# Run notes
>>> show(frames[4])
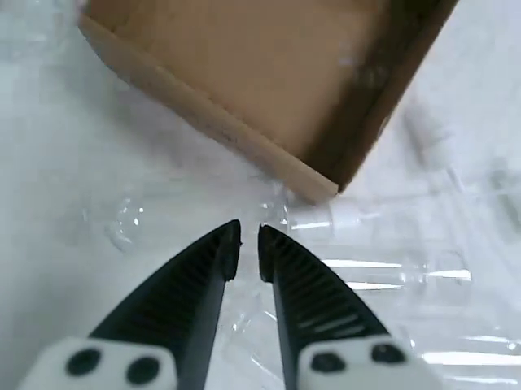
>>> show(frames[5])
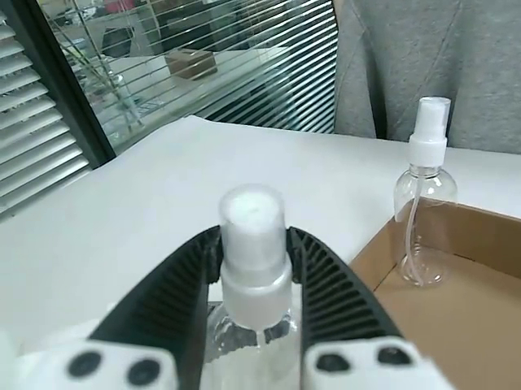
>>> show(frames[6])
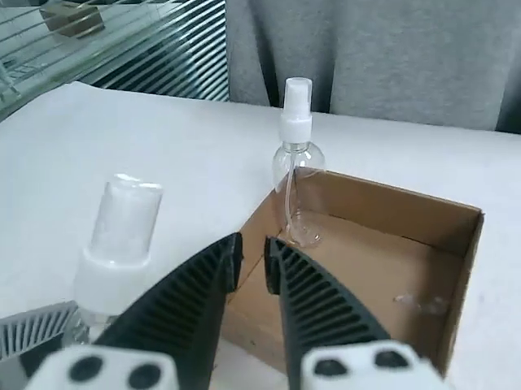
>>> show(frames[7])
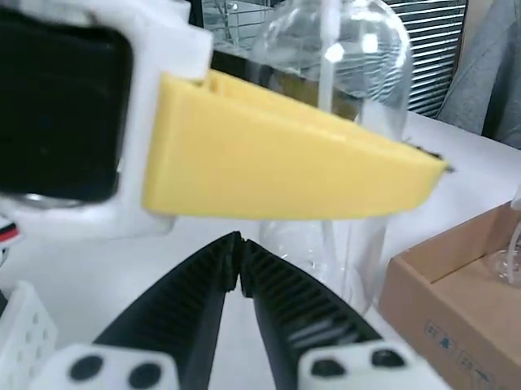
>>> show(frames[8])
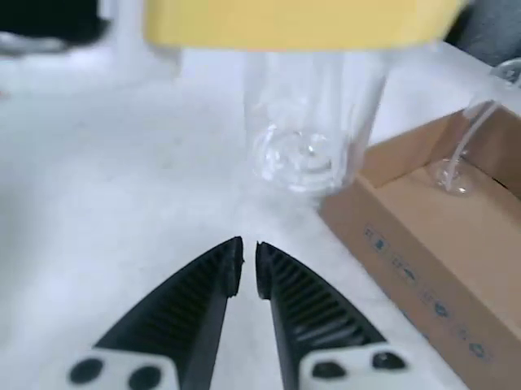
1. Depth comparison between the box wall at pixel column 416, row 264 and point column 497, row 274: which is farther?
Point column 497, row 274
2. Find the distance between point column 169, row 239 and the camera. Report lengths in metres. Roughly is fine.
0.23 m
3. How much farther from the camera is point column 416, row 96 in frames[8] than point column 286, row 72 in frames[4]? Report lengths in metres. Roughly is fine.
0.13 m
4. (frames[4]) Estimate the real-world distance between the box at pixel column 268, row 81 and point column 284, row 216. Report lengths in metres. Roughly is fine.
0.09 m
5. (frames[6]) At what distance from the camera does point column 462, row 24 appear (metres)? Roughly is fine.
0.36 m
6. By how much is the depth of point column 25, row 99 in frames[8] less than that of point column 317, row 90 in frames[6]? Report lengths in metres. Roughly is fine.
0.21 m
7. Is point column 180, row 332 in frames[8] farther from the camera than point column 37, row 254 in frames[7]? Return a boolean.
False
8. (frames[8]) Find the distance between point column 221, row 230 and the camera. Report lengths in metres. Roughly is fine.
0.24 m
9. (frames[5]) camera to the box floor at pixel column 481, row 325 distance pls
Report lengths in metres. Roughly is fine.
0.27 m
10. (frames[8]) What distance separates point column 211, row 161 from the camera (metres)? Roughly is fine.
0.28 m
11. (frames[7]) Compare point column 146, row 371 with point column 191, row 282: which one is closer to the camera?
Point column 146, row 371
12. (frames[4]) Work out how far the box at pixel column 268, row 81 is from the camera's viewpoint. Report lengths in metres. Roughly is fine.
0.25 m
